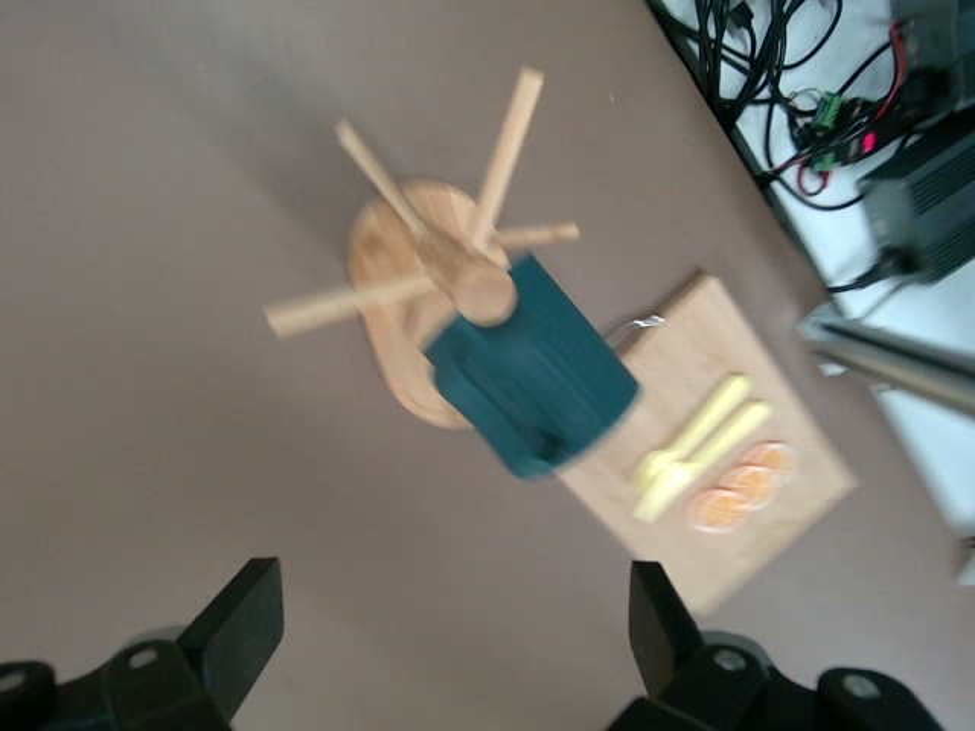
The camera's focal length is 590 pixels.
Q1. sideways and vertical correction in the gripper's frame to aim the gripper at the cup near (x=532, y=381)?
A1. right by 2.8 cm, then up by 4.8 cm

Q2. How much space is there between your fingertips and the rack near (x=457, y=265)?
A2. ~14.8 cm

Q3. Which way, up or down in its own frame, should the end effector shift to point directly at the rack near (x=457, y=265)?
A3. up

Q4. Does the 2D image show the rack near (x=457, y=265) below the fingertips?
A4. no

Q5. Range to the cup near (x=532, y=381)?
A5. ~27.1 cm

